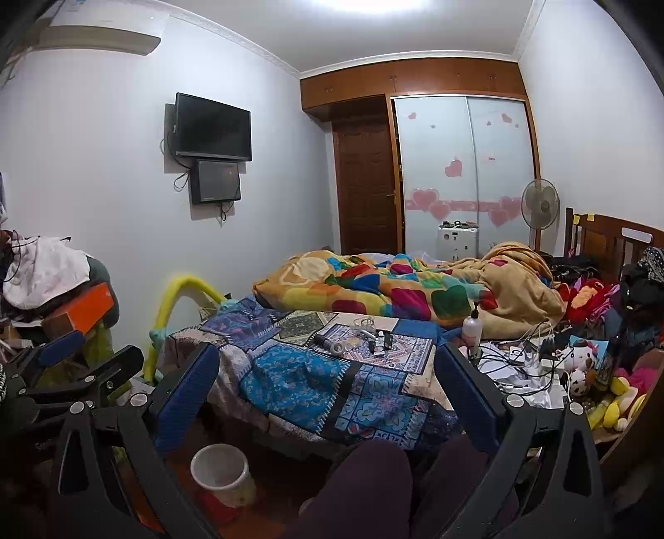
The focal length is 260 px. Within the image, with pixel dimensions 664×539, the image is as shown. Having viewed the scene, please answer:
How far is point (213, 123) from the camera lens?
1394mm

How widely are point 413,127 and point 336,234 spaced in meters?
1.788

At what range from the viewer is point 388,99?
2.163 meters

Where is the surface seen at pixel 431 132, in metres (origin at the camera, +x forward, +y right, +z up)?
(2.119, 1.072, 1.424)

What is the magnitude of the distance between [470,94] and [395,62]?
87.0cm

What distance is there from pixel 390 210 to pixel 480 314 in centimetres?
249.1

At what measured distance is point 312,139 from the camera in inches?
112.07

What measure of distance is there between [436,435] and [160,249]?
1.534m

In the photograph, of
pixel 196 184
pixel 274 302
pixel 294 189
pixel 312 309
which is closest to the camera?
pixel 312 309

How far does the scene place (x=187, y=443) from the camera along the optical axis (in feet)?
2.632

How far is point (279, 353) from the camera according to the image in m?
0.700

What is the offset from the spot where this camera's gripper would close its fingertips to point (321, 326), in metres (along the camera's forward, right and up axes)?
(0.719, -0.014, -0.138)

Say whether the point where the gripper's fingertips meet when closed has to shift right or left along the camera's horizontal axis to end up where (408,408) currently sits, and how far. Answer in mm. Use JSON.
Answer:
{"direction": "right", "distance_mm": 186}

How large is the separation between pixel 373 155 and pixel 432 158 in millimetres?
976

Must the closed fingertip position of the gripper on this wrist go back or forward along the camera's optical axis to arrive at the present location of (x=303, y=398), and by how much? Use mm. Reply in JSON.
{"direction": "forward", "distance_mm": 460}

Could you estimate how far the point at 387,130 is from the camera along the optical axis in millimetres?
2793

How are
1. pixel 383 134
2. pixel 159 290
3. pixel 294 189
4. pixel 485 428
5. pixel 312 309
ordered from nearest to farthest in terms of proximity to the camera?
pixel 485 428, pixel 312 309, pixel 159 290, pixel 294 189, pixel 383 134

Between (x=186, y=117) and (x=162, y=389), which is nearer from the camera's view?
(x=162, y=389)

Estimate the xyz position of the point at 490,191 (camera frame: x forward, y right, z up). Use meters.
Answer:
(2.039, 1.628, 0.822)

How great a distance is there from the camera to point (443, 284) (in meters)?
0.912

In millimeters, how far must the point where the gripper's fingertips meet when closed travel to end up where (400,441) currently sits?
499

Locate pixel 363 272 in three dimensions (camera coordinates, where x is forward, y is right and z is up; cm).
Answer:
(116.1, 17.6, 1.1)

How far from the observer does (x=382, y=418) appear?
1.637 feet

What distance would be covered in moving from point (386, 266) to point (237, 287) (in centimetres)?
113.5

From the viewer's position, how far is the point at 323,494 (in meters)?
0.290

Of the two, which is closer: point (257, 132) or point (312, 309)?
point (312, 309)
